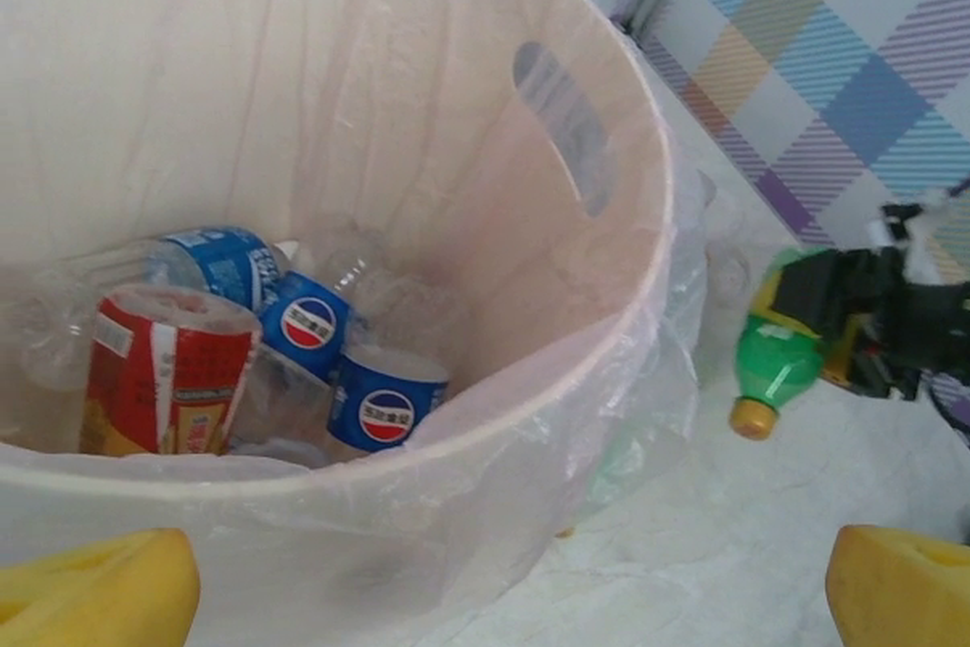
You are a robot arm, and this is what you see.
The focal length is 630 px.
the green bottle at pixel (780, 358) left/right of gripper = right
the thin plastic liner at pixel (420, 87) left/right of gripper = left
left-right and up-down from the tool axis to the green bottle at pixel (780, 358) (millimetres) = 190 right, then 139 down
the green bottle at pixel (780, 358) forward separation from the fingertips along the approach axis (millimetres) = 312
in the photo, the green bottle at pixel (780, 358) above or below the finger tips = above
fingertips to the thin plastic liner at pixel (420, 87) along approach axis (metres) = 0.263
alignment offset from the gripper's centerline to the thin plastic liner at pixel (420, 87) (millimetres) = 42 left, then 41 up
